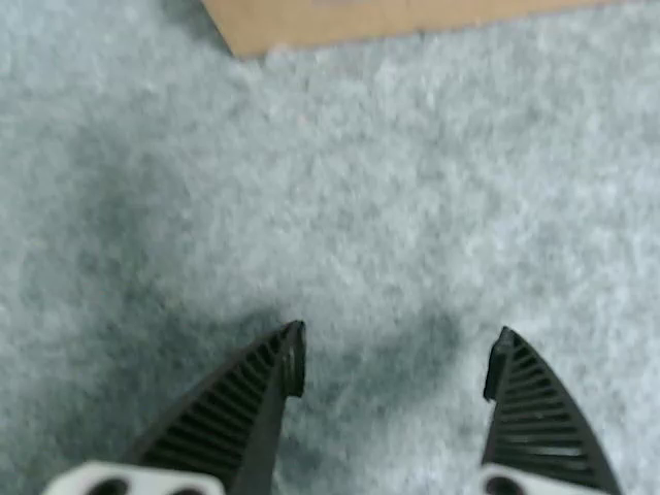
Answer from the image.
the surface at (31, 59) depth value	173 mm
deeper of the surface at (603, 425) and the surface at (439, 73)	the surface at (439, 73)
depth to the surface at (252, 227)	146 mm
sensor-to-surface at (493, 295) distance	133 mm
distance from camera to the surface at (395, 274)	137 mm
